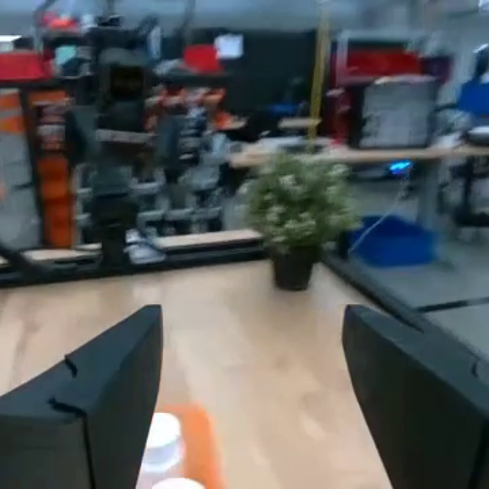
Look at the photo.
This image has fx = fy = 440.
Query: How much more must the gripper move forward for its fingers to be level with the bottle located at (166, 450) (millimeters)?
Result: About 139 mm along the axis.
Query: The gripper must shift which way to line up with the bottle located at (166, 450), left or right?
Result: My answer: left.
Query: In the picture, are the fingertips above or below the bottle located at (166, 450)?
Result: The fingertips appear above the bottle located at (166, 450) in the picture.
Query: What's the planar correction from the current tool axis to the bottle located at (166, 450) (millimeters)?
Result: Go 40 mm left and 183 mm down.
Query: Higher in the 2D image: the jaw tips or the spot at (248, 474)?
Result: The jaw tips are higher in the 2D image.
